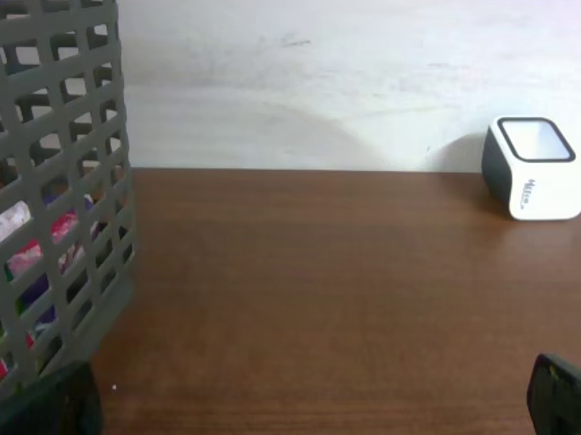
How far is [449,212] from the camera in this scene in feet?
1.68

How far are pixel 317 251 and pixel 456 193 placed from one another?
226 mm

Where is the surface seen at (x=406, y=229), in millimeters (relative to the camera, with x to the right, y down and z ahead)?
(130, 14, 481)

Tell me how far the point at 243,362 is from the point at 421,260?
20.7cm

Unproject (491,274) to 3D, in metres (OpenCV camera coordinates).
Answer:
(0.192, 0.054, 0.405)

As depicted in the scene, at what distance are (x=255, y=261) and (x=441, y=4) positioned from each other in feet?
1.24

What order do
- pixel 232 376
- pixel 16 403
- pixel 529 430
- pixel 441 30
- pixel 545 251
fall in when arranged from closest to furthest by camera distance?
1. pixel 16 403
2. pixel 529 430
3. pixel 232 376
4. pixel 545 251
5. pixel 441 30

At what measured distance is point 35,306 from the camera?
24.0cm

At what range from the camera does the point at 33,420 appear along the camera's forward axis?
76 mm

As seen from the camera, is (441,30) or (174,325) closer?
(174,325)

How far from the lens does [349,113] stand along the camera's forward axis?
590mm

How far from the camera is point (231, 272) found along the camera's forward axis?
41.9cm

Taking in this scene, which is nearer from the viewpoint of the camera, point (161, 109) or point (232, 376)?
point (232, 376)

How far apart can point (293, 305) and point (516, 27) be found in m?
0.44

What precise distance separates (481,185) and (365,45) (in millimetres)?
238

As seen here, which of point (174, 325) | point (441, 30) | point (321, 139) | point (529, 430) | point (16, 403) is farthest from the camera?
point (321, 139)

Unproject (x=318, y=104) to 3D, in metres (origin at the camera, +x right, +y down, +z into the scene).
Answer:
(0.039, -0.151, 0.588)

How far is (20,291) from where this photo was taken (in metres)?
0.23

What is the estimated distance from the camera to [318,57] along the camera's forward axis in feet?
1.83

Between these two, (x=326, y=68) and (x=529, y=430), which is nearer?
(x=529, y=430)

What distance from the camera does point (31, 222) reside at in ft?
0.76

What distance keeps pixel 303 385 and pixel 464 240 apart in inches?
10.01

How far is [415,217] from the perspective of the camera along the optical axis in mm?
505
